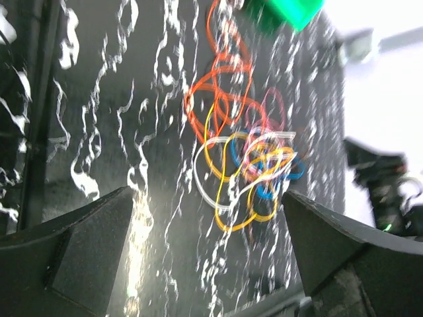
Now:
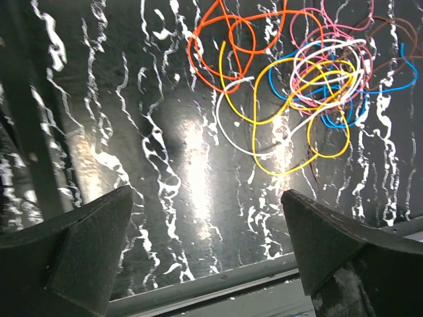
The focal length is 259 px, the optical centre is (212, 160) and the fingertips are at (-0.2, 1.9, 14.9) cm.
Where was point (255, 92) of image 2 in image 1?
[224, 152]
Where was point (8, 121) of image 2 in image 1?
out of view
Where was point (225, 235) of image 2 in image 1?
[181, 292]
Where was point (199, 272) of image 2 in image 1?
out of view
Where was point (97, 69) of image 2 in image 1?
[105, 84]
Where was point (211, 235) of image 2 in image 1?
[169, 292]
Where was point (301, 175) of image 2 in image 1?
[241, 233]
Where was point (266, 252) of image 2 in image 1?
[210, 313]
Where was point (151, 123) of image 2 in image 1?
[140, 154]
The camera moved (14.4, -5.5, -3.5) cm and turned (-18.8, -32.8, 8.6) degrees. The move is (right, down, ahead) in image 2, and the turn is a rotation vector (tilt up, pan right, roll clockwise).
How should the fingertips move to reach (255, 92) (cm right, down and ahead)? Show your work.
Match in image 1: (224, 152)
Lens distortion: small
With the camera's turn undone = (224, 152) rotated by (18.8, 32.8, -8.6) degrees = (396, 31)
Disparity in x = 396 - 255 = 141 px
Pixels from centre = 396 - 212 = 184 px
Depth = (focal length * move right - pixels from centre * move ahead) / disparity = (259 * 14.4 - 184 * (-3.5)) / 141 = (3729.6 - (-644)) / 141 = 4373.6 / 141 = 31.0 cm
Right of the camera ~ 5.2 cm
Down from the camera ~ -8.3 cm
From the fingertips = (right, down, depth) - fingertips = (5.2, -8.3, 31.0) - (-0.2, 1.9, 14.9) = (5.4, -10.2, 16.1) cm
If I closed now, would that point be between the fingertips? no
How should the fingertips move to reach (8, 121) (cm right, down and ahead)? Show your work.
Match in image 1: out of view, so can't triangulate
Depth ~ 24.9 cm
Right of the camera ~ -19.9 cm
Down from the camera ~ -3.8 cm
From the fingertips = (right, down, depth) - fingertips = (-19.9, -3.8, 24.9) - (-0.2, 1.9, 14.9) = (-19.7, -5.7, 10.0) cm
If I closed now, would that point be between the fingertips? no
